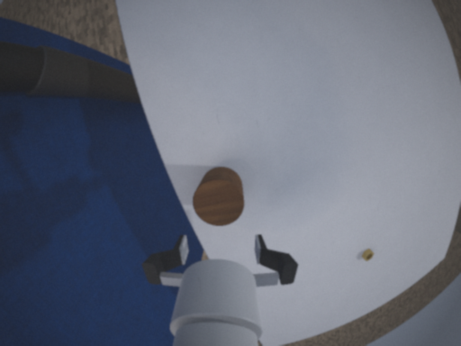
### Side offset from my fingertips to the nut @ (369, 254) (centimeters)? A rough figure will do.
25 centimeters right.

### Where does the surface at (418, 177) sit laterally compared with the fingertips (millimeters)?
Something like 333 millimeters right.

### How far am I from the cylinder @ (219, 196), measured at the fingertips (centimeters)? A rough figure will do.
Something like 5 centimeters.

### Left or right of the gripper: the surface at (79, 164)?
Pretty sure it's left.

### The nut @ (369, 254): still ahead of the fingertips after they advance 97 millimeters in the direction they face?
No

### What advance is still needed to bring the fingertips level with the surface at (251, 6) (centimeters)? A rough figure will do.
Roughly 6 centimeters ahead of the tips.

